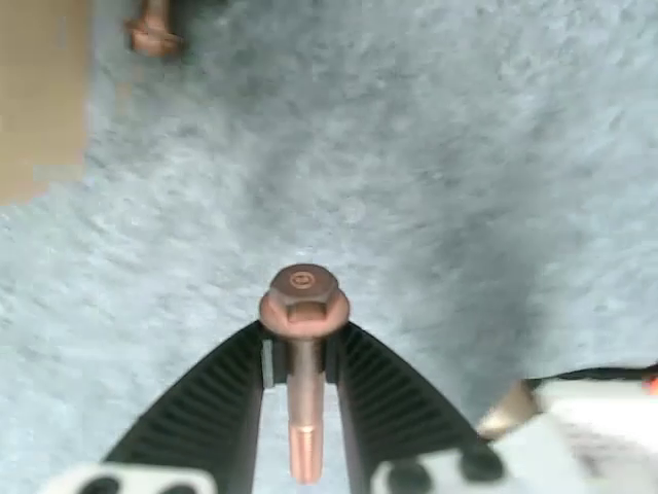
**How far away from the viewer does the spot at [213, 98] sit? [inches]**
approx. 6.9 inches

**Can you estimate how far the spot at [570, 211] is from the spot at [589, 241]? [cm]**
approx. 1.8 centimeters

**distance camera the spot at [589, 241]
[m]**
approx. 0.201 meters

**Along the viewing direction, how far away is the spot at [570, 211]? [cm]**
approx. 19.6 centimeters

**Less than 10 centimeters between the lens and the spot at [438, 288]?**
no

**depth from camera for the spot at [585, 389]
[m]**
approx. 0.224 meters

